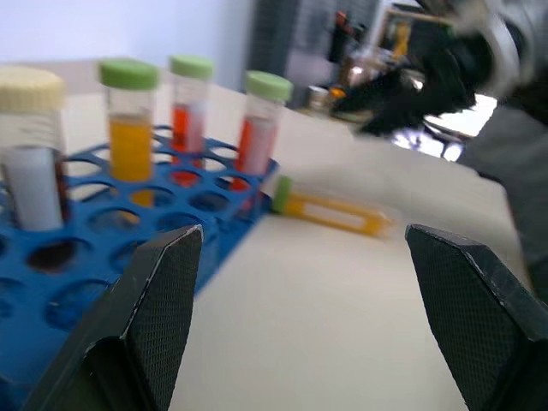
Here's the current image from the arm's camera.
[request] How far away from the viewer does the point at (68,229) sit?
[reply] Around 183 mm.
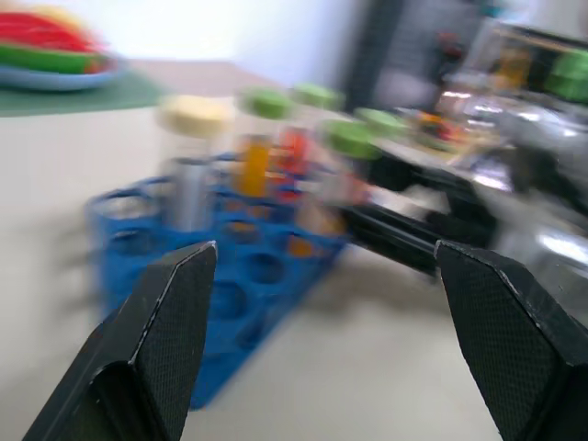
[request] How far away from the viewer does the point at (166,186) sit?
[reply] Around 217 mm.
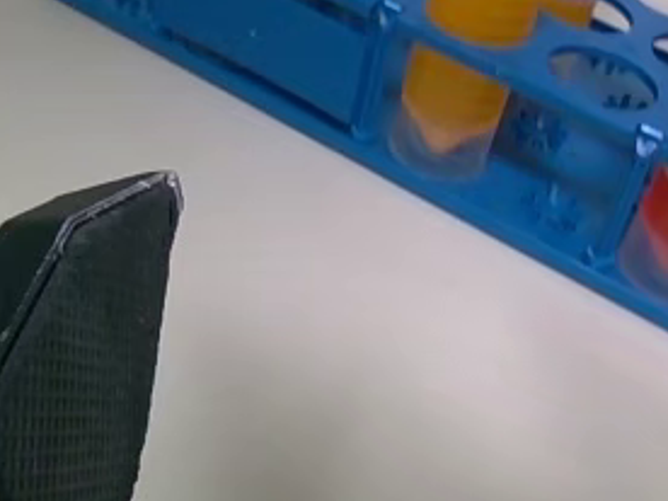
[request] How far away from the viewer does the point at (502,444) sit?
[reply] Around 193 mm.
